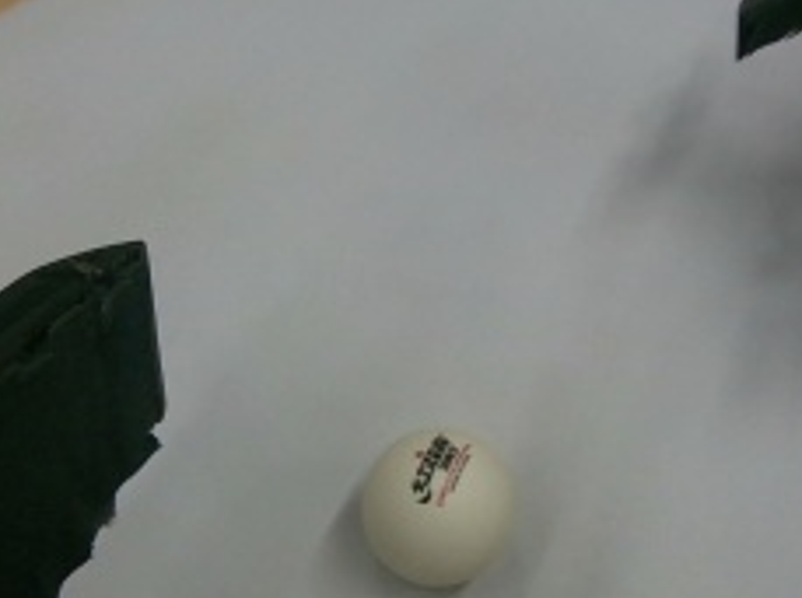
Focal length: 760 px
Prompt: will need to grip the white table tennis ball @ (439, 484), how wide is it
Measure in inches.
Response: 1.5 in

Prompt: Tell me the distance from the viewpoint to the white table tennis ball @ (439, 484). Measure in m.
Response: 0.187 m

